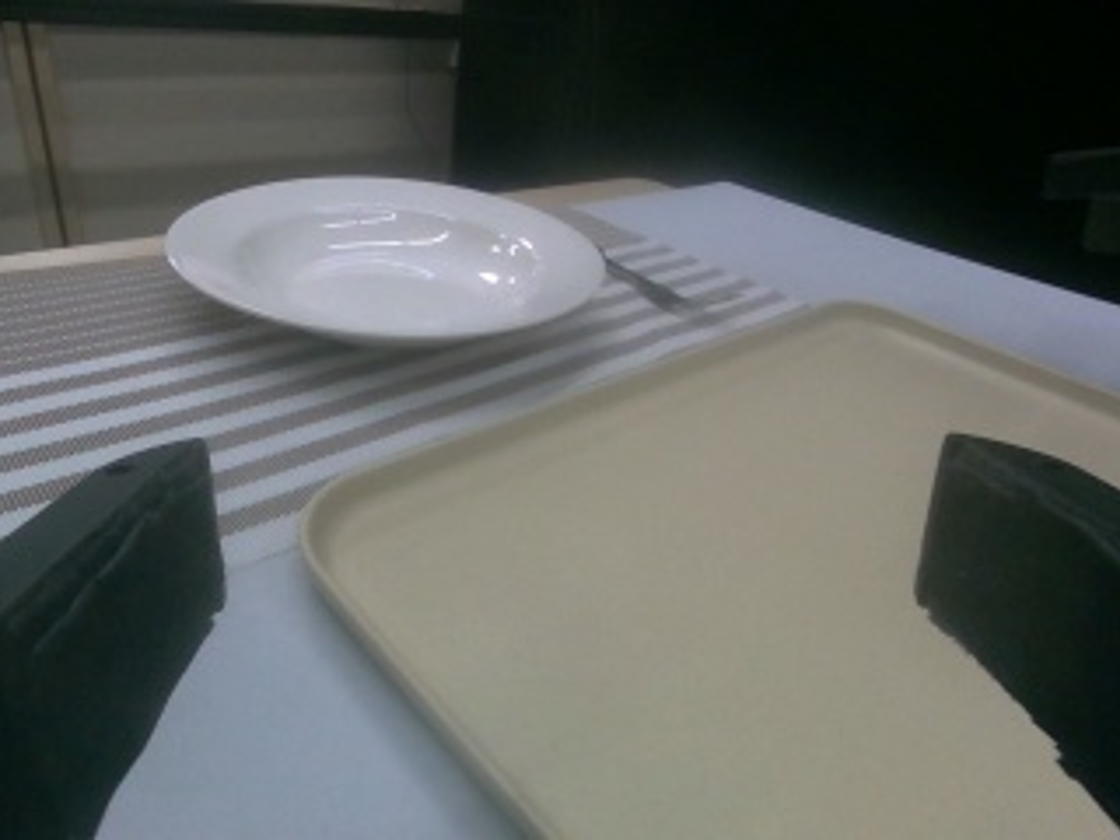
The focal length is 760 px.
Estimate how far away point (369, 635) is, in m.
0.196
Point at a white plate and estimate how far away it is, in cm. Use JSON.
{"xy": [372, 260], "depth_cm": 43.2}
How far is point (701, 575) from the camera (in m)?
0.244
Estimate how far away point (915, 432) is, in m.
0.338
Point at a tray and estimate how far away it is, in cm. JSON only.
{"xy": [614, 572], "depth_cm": 24.2}
